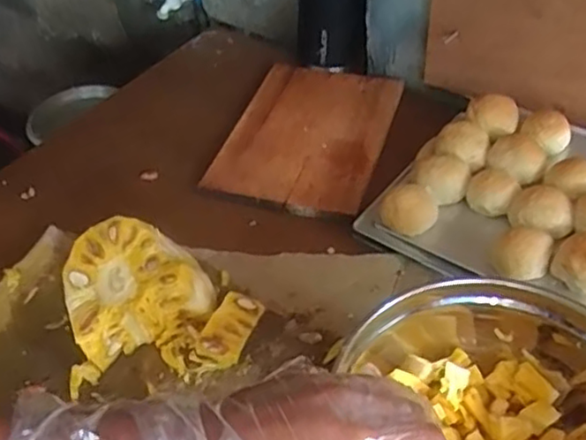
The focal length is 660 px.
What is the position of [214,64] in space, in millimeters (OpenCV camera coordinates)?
(-164, -326, 1376)

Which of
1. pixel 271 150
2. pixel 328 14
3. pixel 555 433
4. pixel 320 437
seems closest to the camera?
pixel 320 437

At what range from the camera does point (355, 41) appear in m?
1.258

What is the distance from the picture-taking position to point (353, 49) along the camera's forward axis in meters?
1.269

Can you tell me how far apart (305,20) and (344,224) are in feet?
1.547

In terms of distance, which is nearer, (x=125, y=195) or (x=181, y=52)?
(x=125, y=195)

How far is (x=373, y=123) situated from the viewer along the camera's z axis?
114.3 cm

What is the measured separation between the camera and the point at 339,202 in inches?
39.90

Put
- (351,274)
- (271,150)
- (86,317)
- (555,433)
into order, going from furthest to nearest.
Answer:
(271,150) > (351,274) > (86,317) > (555,433)

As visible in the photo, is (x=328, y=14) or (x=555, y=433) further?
(x=328, y=14)

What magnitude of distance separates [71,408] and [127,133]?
0.886 meters

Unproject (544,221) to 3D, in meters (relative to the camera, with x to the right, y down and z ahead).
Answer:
(0.333, 0.002, 0.873)

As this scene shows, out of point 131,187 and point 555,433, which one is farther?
point 131,187

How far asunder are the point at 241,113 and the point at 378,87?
0.856ft

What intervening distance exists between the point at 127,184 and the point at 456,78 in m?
0.595

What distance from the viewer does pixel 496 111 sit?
3.382ft

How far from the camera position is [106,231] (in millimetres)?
883

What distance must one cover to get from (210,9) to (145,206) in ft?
2.296

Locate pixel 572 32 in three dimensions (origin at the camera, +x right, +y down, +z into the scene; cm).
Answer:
(40.5, -27.2, 95.5)

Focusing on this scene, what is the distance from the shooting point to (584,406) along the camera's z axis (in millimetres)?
762

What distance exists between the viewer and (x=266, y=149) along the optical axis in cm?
111.3

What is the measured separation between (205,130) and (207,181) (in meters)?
0.160

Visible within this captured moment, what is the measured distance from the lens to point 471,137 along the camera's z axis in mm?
1000
